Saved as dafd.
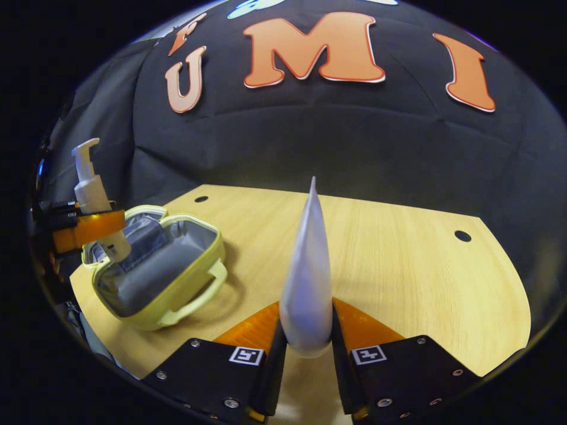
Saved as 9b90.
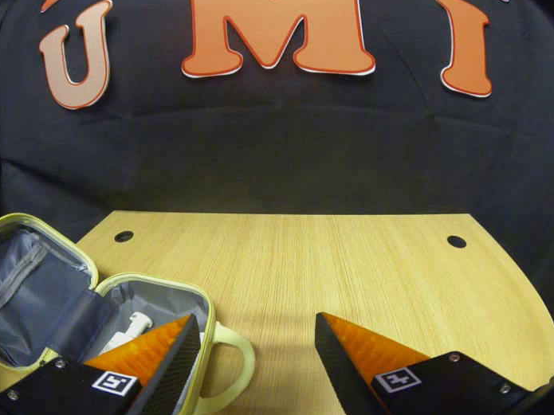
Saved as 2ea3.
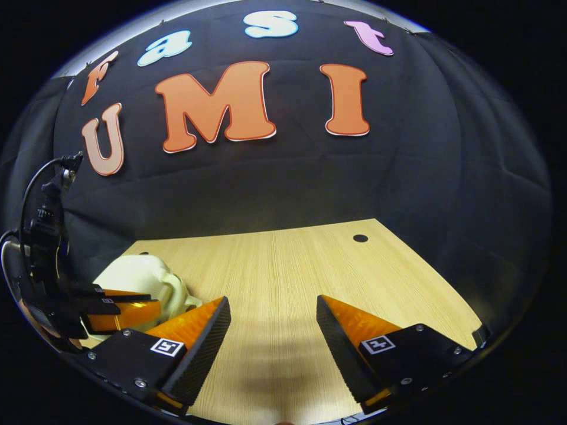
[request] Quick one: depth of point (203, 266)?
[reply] 52.4 centimeters.
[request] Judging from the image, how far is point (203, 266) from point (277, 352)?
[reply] 37.2 centimeters.
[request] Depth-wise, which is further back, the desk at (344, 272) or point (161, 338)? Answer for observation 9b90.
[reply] The desk at (344, 272).
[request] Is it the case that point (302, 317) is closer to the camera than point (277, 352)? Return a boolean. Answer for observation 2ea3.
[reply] False
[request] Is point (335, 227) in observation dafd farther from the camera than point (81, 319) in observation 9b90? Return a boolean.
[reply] True
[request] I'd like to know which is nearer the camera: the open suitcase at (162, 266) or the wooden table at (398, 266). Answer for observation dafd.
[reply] The wooden table.
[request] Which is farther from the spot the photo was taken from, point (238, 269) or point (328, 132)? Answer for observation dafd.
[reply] Point (328, 132).
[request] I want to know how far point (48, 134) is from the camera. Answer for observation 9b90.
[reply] 46.8 centimeters.
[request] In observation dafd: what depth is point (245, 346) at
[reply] 7.3 centimeters.
